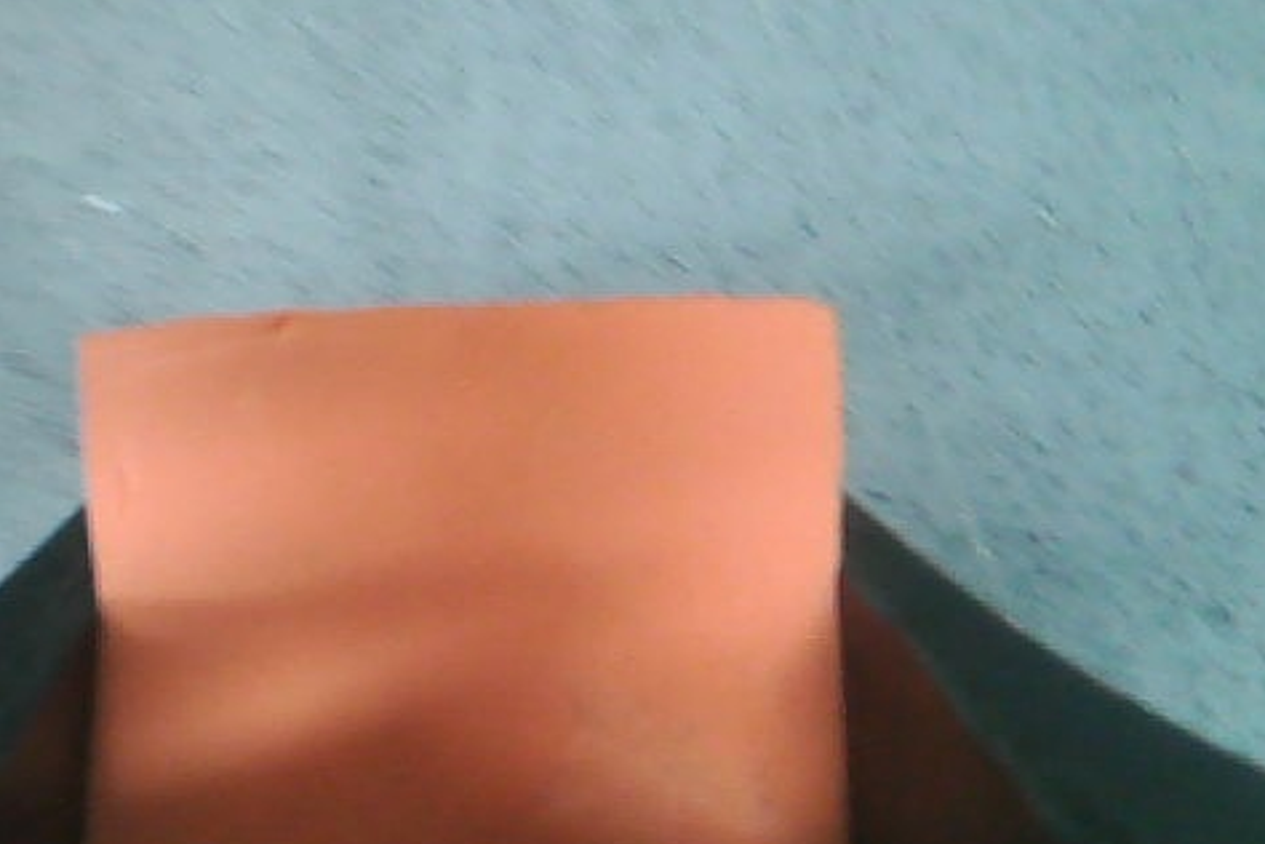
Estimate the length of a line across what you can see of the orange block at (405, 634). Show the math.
Real size: about 5.2 cm
Edges: (105, 634), (836, 634)
Apparent size = 836 - 105 = 731 px
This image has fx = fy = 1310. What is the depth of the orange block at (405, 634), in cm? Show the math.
Distance from the camera = focal length * real size / apparent size = 1310 * 5.2 / 731 = 9.3 cm
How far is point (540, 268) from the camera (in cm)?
27.6
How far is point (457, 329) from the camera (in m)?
0.095
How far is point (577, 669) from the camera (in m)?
0.092
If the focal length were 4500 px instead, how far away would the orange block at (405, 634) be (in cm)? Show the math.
Distance from the camera = focal length * real size / apparent size = 4500 * 5.2 / 731 = 32.0 cm
